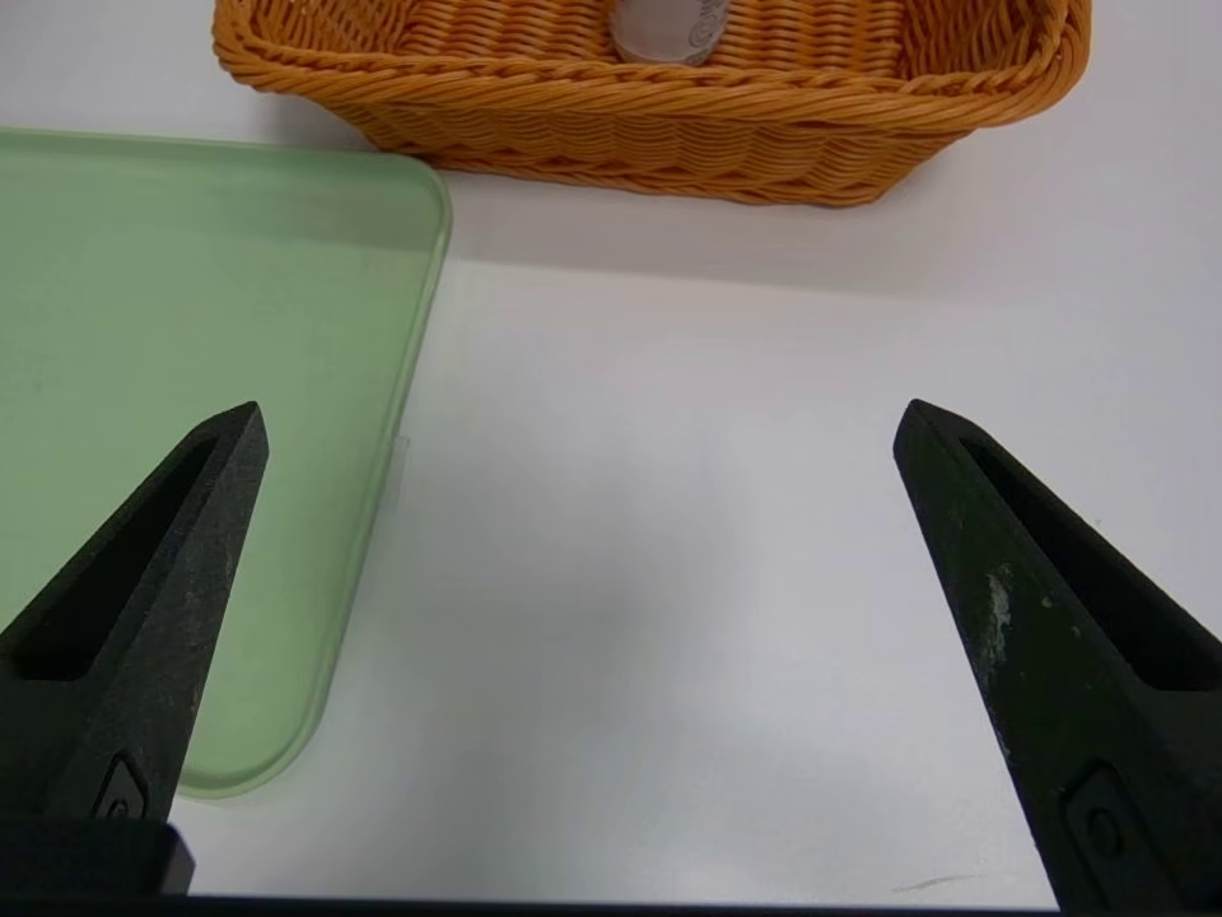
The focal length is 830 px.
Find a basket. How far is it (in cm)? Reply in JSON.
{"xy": [480, 84], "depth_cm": 27.8}
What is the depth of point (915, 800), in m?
0.257
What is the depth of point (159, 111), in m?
0.412
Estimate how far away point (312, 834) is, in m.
0.273
